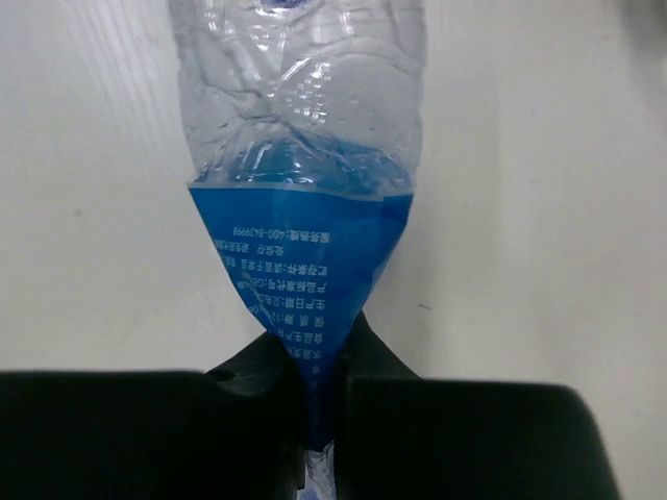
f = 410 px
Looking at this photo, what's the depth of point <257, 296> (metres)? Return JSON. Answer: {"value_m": 0.093}
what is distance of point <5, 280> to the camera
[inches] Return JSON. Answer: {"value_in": 7.2}
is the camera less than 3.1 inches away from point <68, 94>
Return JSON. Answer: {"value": false}
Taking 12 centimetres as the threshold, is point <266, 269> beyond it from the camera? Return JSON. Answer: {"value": false}
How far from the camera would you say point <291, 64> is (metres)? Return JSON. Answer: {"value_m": 0.129}
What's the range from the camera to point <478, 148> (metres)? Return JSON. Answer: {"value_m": 0.167}
